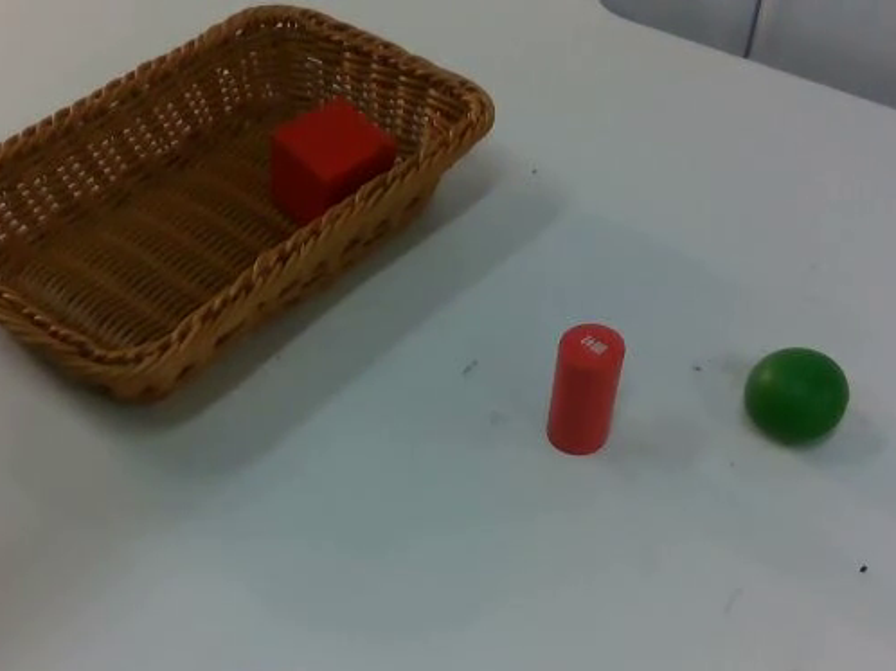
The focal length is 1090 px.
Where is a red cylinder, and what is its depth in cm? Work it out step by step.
Pixel: (583, 387)
Edges: (573, 453), (596, 322)
Size in pixels = √((596 − 573)² + (453 − 322)²) = 133 px
Physical size ≈ 6.4 cm
Distance from the camera = focal length × physical size ÷ size in pixels = 1090 × 6.4 ÷ 133 = 52.5 cm
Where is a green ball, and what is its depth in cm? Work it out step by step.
Pixel: (797, 394)
Edges: (773, 440), (817, 351)
Size in pixels = √((817 − 773)² + (440 − 351)²) = 99 px
Physical size ≈ 4.4 cm
Distance from the camera = focal length × physical size ÷ size in pixels = 1090 × 4.4 ÷ 99 = 48.4 cm
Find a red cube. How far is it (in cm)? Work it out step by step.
Pixel: (330, 155)
Edges: (268, 194), (371, 122)
Size in pixels = √((371 − 268)² + (194 − 122)²) = 126 px
Physical size ≈ 7.1 cm
Distance from the camera = focal length × physical size ÷ size in pixels = 1090 × 7.1 ÷ 126 = 61.4 cm
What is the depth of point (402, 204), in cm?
60.5
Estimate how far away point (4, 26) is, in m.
0.821
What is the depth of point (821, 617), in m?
0.452
